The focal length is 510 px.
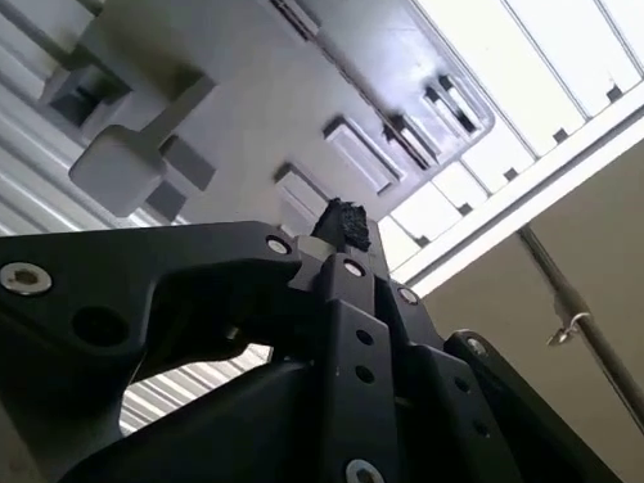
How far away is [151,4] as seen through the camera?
0.30 m

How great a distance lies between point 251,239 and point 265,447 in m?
0.05

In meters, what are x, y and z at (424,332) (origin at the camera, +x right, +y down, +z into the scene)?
(0.023, 0.020, 0.111)

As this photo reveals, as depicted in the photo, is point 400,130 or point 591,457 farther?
point 400,130

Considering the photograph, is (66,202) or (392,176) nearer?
(392,176)

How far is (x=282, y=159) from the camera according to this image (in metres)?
0.34

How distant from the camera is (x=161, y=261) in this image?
3.42 inches

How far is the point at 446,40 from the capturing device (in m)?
0.31

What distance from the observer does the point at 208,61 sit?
0.31 m

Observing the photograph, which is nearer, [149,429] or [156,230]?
[149,429]

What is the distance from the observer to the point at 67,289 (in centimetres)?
7.2

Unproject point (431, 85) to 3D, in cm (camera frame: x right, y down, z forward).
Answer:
(6.8, -9.7, 31.6)

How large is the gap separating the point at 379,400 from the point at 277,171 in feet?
0.93

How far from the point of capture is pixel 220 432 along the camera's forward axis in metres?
0.07

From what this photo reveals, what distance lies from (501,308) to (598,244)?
0.30 meters

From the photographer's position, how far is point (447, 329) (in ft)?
4.78

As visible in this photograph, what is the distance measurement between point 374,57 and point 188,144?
13.3 centimetres

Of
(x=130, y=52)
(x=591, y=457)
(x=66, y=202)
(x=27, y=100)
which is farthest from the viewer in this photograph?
(x=66, y=202)

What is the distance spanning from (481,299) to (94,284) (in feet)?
4.65

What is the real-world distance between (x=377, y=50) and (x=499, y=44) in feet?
0.25

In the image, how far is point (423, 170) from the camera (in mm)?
342

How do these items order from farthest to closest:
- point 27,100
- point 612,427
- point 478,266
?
point 612,427 > point 478,266 > point 27,100

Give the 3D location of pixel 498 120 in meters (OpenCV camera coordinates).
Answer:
(0.117, -0.080, 0.334)
